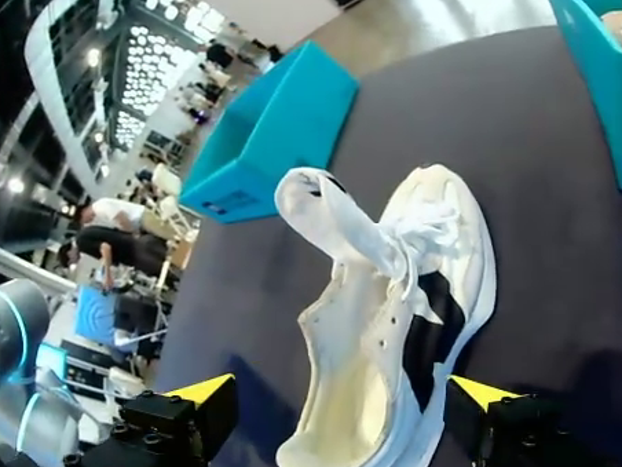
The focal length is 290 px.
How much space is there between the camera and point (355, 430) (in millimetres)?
166

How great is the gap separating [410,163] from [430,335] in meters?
0.237

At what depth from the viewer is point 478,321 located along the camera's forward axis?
0.192 metres

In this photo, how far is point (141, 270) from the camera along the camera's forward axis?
243.2 centimetres

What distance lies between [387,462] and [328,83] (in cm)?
54.7

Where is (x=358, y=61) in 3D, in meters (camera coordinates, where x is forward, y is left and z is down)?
(2.633, -0.435, -1.826)

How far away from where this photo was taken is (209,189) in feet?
1.670

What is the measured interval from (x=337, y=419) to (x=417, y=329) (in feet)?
0.287

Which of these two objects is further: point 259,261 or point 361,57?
point 361,57

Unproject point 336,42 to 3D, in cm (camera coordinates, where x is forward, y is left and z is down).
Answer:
(347.3, -27.0, -274.9)

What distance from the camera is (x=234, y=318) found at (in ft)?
1.643

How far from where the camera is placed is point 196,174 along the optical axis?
69.0cm

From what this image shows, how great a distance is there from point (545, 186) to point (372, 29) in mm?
3693

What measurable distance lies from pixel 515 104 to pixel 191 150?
632.3 cm

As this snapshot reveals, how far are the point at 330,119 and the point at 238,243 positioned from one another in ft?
1.041

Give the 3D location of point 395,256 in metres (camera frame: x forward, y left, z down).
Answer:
(0.175, -0.053, 0.014)

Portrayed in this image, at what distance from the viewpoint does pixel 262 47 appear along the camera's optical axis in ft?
17.139

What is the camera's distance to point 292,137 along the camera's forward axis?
1.415ft

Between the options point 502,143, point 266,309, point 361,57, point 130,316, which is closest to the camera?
point 502,143

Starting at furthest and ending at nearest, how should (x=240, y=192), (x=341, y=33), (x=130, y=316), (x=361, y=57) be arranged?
(x=341, y=33) → (x=361, y=57) → (x=130, y=316) → (x=240, y=192)

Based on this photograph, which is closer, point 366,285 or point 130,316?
point 366,285

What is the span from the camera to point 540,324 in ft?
0.535

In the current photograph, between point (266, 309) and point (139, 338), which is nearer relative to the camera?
point (266, 309)
